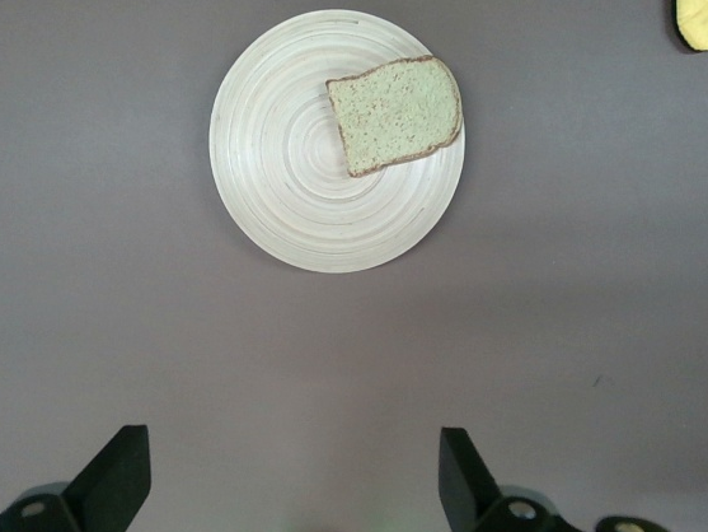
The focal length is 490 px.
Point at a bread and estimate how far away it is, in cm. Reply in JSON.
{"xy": [399, 111], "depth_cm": 57.0}
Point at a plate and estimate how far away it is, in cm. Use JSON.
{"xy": [319, 219], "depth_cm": 63.1}
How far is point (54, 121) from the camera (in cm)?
62.8
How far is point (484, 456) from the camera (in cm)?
70.0
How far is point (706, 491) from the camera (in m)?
0.698
